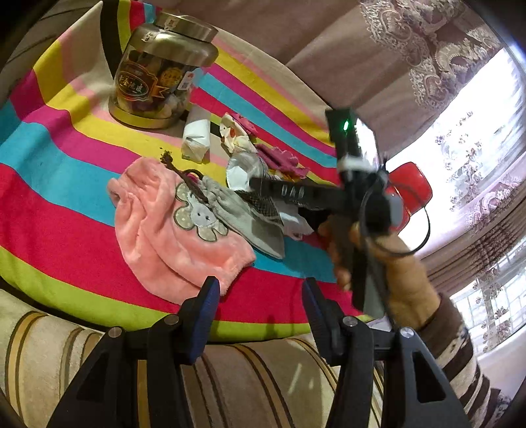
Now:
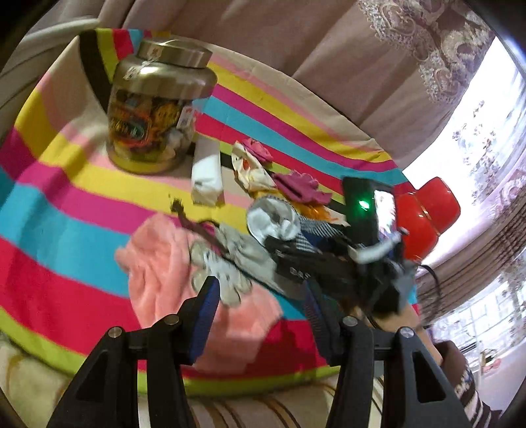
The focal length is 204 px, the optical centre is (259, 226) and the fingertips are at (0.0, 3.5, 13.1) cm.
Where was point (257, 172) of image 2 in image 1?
[242, 138]
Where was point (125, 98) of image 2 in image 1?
[137, 58]
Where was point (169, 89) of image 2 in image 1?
[177, 54]
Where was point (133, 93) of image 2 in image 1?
[146, 54]
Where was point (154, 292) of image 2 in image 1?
[139, 219]
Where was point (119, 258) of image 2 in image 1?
[111, 186]
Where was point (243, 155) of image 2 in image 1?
[231, 124]
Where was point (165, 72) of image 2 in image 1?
[177, 40]
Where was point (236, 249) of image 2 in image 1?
[215, 199]
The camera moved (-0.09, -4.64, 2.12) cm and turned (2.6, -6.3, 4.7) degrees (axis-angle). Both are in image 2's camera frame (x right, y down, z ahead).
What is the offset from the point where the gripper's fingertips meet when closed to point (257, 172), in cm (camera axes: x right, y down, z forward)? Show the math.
Match in image 1: (242, 138)
Lens distortion: too large to triangulate
Depth by eye ≈ 29.3 cm
Right of the camera ≈ -0.4 cm
Down from the camera ≈ -7.9 cm
Offset = (right, down, depth) - fingertips = (-0.4, -7.9, 29.3) - (0.0, 3.5, 13.1) = (-0.4, -11.4, 16.2) cm
Would the fingertips close on that exact spot? no
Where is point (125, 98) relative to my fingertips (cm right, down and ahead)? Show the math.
Match in image 1: (137, 58)
Lens distortion: too large to triangulate
Depth by eye ≈ 15.3 cm
Right of the camera ≈ -14.8 cm
Down from the camera ≈ -14.0 cm
Offset = (right, down, depth) - fingertips = (-14.8, -14.0, 15.3) - (0.0, 3.5, 13.1) = (-14.8, -17.5, 2.2) cm
Would the fingertips close on that exact spot? no
